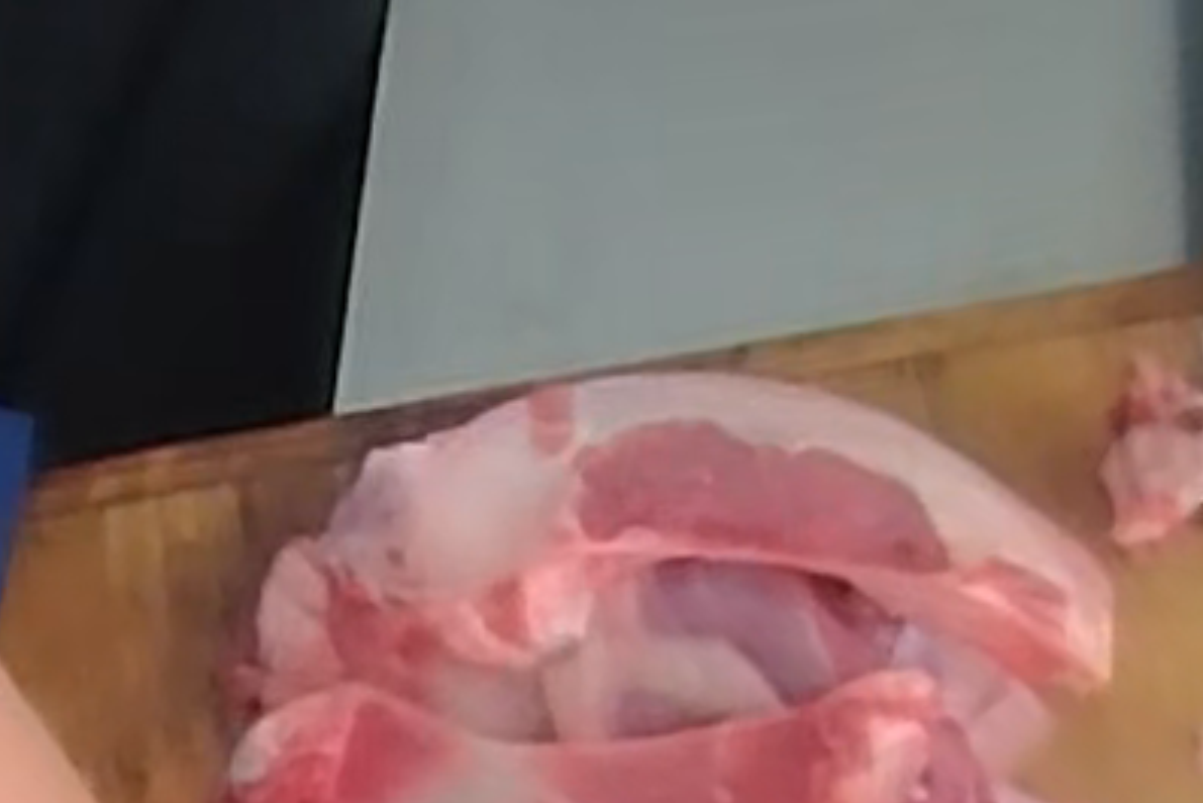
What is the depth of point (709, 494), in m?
0.458
